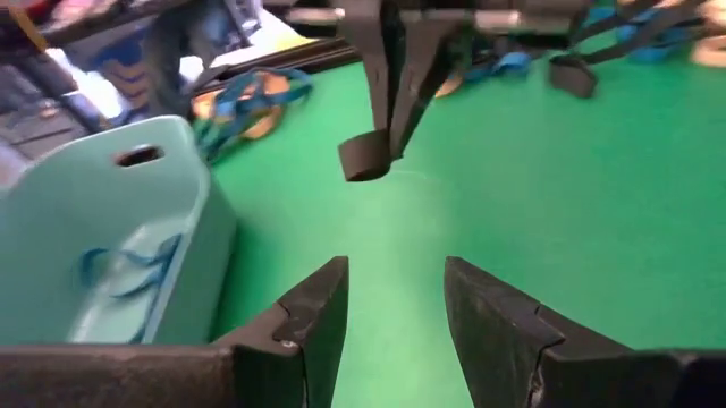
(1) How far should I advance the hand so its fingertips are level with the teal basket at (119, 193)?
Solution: Roughly 0.274 m
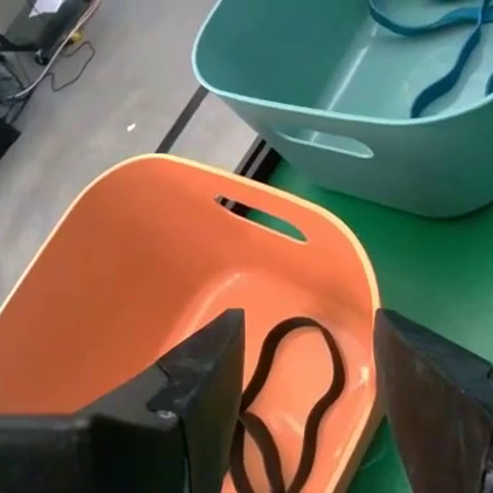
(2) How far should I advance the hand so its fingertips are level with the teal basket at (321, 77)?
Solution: Roughly 0.273 m
